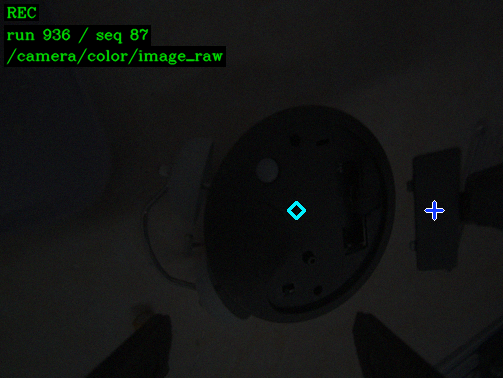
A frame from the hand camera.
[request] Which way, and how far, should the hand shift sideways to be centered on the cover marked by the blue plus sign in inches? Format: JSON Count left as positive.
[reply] {"left_in": -2.7}
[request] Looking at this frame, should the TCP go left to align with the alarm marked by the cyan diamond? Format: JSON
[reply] {"value": false}
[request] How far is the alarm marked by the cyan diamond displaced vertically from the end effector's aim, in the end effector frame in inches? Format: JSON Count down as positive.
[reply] {"down_in": -1.3}
